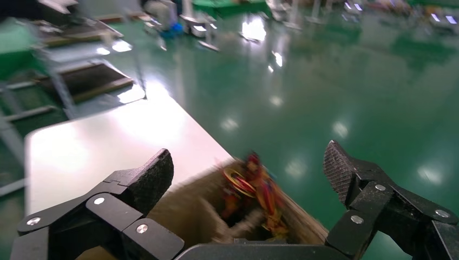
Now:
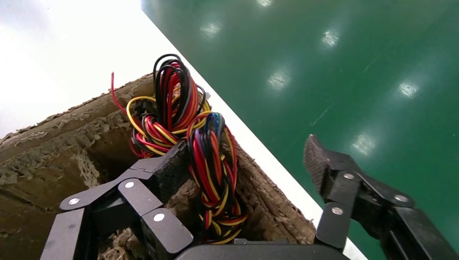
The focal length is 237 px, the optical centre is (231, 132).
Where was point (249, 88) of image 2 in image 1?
[271, 174]
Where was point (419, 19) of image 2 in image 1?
[413, 113]
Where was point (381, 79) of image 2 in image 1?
[391, 165]
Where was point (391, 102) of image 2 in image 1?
[404, 185]
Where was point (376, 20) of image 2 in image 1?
[376, 115]
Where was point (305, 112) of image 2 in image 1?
[323, 195]
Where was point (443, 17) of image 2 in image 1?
[435, 112]
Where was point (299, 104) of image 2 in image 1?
[317, 188]
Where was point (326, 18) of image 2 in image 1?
[332, 115]
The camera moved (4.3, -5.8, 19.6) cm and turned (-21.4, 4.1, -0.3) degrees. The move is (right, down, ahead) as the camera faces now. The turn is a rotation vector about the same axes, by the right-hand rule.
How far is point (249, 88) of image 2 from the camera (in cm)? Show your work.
Same point in image 1: (271, 174)
Lens distortion: small
With the camera's turn undone = (271, 174) rotated by (21.4, -4.1, 0.3) degrees = (254, 85)
Parallax in x = 254 − 249 = 5 px, too small to triangulate
Depth by eye ≈ 139.6 cm
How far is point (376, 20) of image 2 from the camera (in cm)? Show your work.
Same point in image 1: (376, 115)
Lens distortion: small
With the camera's turn undone = (376, 115) rotated by (21.4, -4.1, 0.3) degrees = (367, 23)
Parallax in x = 367 − 376 = -9 px, too small to triangulate
Depth by eye ≈ 176.9 cm
